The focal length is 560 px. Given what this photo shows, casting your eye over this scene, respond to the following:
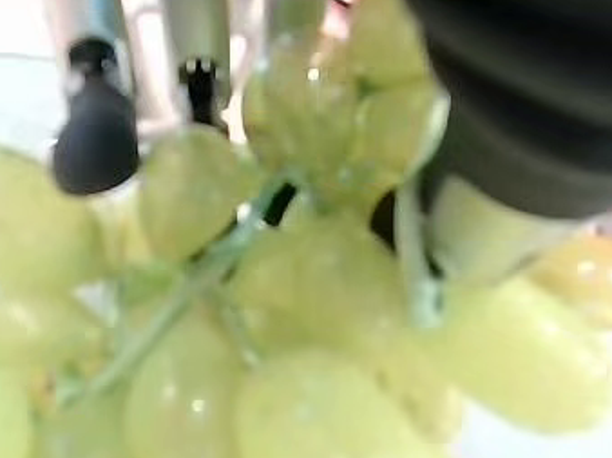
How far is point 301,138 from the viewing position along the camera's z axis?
107 millimetres

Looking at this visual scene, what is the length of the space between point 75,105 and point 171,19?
3.6 centimetres

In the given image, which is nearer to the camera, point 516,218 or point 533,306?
point 516,218

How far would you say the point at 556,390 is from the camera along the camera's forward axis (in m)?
0.089

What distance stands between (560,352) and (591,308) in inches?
0.84

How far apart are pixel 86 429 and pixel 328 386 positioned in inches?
1.72

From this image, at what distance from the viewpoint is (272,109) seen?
0.106 meters

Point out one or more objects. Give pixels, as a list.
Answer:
- grapes (196,419)

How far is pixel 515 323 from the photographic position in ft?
0.296

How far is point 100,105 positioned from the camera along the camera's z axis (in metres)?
0.090

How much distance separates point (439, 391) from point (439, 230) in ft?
0.105

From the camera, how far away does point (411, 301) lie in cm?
9.2

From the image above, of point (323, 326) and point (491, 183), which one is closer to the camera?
point (491, 183)

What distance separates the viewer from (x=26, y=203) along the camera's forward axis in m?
0.084

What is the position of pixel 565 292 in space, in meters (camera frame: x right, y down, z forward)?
(0.044, 0.011, 0.103)

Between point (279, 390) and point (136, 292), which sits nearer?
point (279, 390)

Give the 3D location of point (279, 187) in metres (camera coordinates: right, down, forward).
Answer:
(-0.005, -0.008, 0.108)

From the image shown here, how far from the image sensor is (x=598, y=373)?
9.0cm
